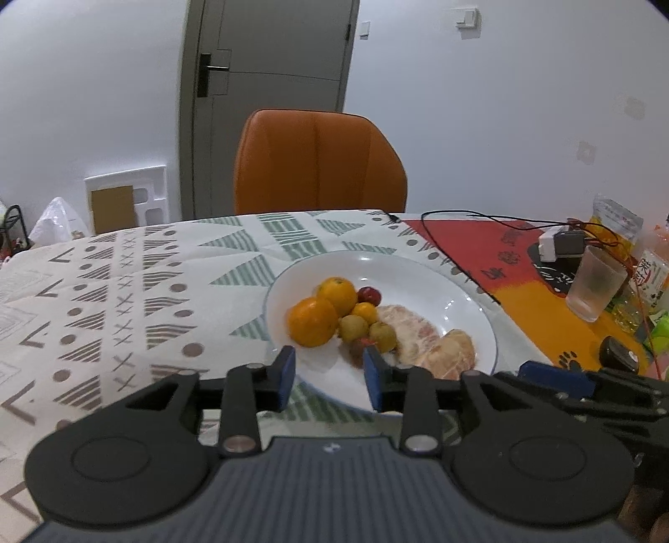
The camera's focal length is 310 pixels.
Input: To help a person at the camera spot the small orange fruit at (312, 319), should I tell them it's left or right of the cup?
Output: left
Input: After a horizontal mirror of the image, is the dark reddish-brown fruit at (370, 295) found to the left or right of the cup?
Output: right
